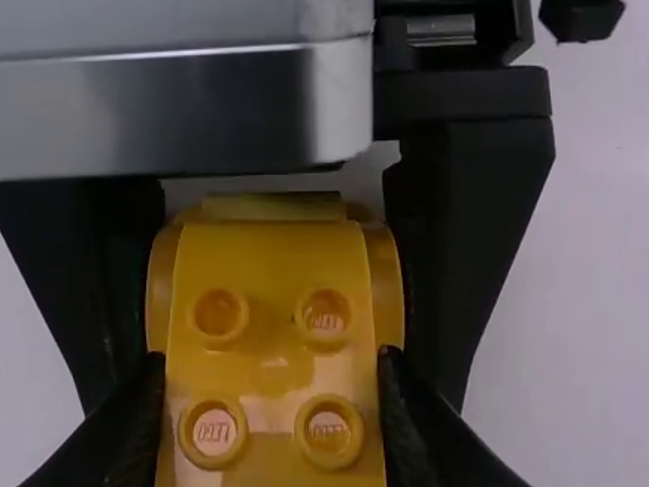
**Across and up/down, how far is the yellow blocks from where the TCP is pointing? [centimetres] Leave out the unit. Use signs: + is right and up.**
[+0.1, +0.9]

